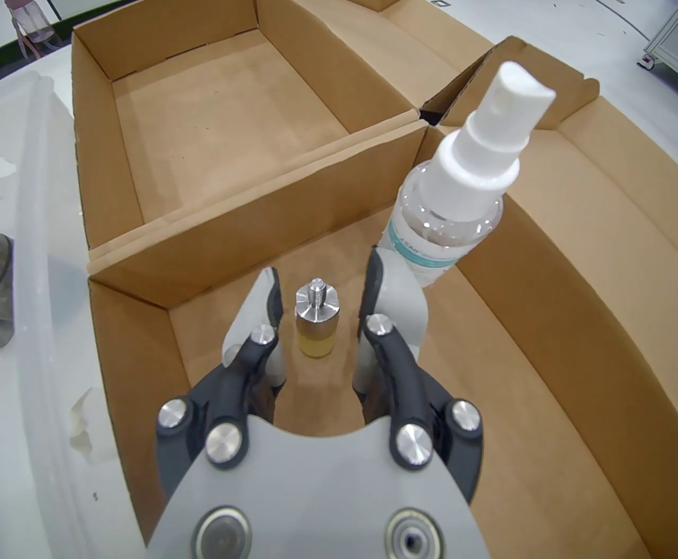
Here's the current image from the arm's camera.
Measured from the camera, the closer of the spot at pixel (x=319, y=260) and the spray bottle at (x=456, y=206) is the spray bottle at (x=456, y=206).
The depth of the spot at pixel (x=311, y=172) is 14 cm.
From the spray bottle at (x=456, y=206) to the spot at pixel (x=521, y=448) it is 16 cm.
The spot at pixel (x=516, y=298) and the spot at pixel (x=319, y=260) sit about 13 cm from each other.
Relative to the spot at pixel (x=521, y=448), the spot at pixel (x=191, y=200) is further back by 7 cm.
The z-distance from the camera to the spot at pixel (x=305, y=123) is 25 cm.
